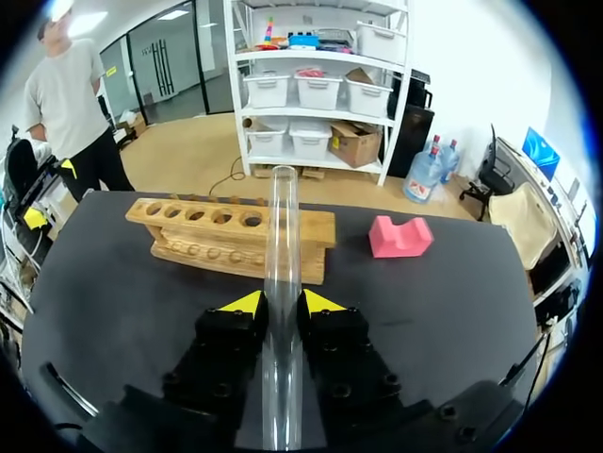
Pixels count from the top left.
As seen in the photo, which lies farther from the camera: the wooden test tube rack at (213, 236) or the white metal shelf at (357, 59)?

Measured from the camera, the farther of the wooden test tube rack at (213, 236) and the white metal shelf at (357, 59) is the white metal shelf.

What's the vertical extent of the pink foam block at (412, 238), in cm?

The pink foam block at (412, 238) rises 4 centimetres from the tabletop.

